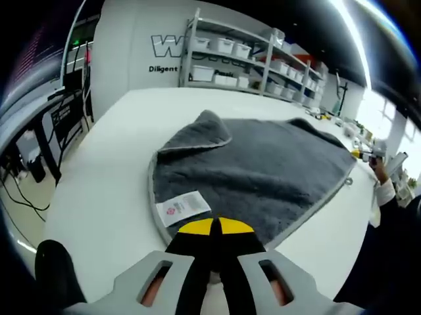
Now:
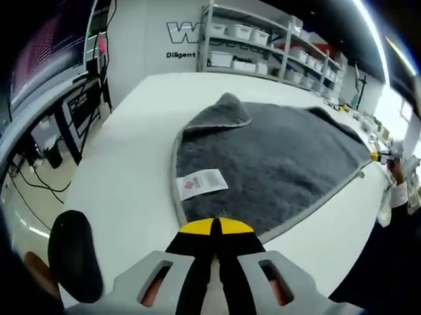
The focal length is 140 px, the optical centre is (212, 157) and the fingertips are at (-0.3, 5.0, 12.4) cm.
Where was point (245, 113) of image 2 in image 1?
[224, 131]
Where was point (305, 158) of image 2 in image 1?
[290, 172]
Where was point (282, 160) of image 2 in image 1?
[267, 176]
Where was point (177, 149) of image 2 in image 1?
[152, 173]
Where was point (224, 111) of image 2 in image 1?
[203, 131]
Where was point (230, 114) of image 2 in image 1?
[209, 133]
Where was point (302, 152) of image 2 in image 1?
[286, 167]
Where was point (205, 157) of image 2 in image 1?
[184, 181]
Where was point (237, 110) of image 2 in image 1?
[217, 129]
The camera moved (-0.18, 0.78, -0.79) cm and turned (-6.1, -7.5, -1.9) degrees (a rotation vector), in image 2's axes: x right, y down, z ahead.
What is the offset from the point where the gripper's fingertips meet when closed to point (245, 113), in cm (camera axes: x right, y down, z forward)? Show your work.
In image 1: (224, 131)
Lens distortion: small
Without the rotation = (224, 131) rotated by (6.1, 7.5, 1.9) degrees = (245, 115)
Parallax in y = 115 − 113 = 2 px, too small to triangulate
Estimated depth ≈ 28.8 cm
Right of the camera ≈ 7.0 cm
Down from the camera ≈ -9.6 cm
From the fingertips = (right, down, depth) − fingertips = (7.0, -9.6, 28.8) − (-0.3, 5.0, 12.4) = (7.3, -14.6, 16.4) cm
If I closed now, would that point be between the fingertips? no
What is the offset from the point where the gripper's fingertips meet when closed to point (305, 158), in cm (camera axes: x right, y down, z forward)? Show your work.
In image 1: (290, 172)
Lens distortion: too large to triangulate
Estimated depth ≈ 20.5 cm
Right of the camera ≈ 16.1 cm
Down from the camera ≈ 0.2 cm
From the fingertips = (right, down, depth) − fingertips = (16.1, 0.2, 20.5) − (-0.3, 5.0, 12.4) = (16.4, -4.8, 8.1) cm
If I closed now, would that point be between the fingertips? no
